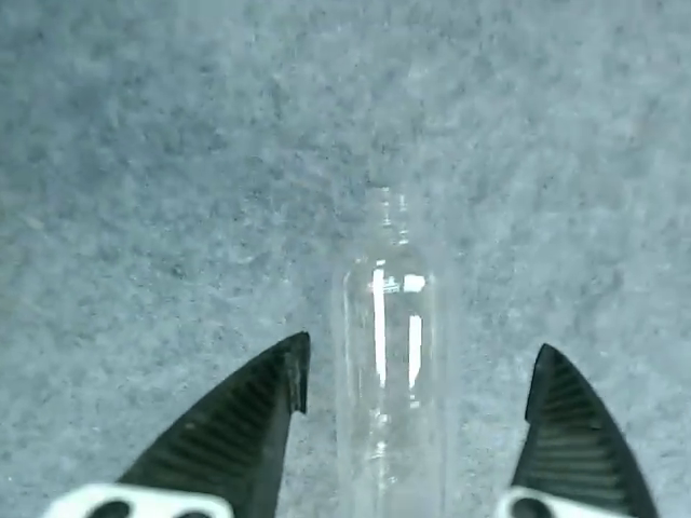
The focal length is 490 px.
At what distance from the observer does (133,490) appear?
7.6 cm

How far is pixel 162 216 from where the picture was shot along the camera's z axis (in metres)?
0.16

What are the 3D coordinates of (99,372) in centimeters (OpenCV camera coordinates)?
(-9.2, 4.1, 17.6)

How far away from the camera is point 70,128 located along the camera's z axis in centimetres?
15.4

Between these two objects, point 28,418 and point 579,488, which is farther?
point 28,418

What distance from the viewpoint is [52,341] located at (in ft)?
0.56

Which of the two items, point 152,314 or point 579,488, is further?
point 152,314

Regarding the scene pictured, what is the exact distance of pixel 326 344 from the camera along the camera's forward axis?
177mm

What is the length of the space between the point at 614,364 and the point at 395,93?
129 mm

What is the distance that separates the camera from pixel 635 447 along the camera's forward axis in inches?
7.72

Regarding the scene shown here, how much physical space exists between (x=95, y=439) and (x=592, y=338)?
19.0cm

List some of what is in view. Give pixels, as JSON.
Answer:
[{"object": "clear bottle", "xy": [391, 355]}]

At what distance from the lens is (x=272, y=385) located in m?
0.11

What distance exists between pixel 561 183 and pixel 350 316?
86mm

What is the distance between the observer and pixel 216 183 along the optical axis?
0.16 metres

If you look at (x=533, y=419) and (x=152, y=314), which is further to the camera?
(x=152, y=314)

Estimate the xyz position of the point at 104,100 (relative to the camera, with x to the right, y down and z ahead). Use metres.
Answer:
(-0.078, -0.049, 0.152)
